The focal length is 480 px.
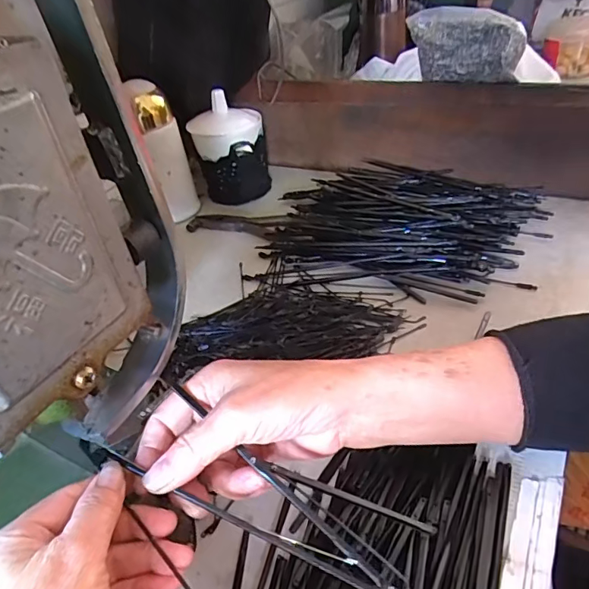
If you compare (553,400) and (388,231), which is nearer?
(553,400)

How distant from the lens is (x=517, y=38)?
0.487 m

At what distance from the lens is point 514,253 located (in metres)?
0.453

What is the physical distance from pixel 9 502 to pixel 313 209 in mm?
388

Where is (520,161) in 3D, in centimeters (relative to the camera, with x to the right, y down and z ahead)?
(26.2, -15.5, 55.7)

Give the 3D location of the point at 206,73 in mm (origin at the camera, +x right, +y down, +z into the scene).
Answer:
(-107, -269, 583)

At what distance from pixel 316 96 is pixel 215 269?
0.272m

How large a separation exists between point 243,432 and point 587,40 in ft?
3.220

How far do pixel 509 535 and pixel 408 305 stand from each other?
202 mm

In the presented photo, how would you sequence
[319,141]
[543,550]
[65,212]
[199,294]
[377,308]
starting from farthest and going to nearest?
[319,141] > [199,294] > [377,308] > [543,550] > [65,212]

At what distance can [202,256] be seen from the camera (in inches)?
21.20

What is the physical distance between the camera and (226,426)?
241mm

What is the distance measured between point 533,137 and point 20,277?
1.793ft

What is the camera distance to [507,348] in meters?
0.285

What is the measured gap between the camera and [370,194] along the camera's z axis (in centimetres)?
53.4

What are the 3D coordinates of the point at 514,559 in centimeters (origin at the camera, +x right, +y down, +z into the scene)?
(11.8, 14.2, 25.8)

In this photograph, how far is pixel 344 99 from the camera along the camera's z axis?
1.966 ft

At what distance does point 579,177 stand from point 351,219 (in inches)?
10.43

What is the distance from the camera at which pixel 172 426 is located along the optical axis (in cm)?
27.2

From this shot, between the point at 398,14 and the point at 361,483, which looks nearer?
the point at 361,483

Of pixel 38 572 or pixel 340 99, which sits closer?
pixel 38 572

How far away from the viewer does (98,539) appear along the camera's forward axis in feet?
0.673

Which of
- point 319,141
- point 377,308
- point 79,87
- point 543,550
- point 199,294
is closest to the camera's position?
point 79,87
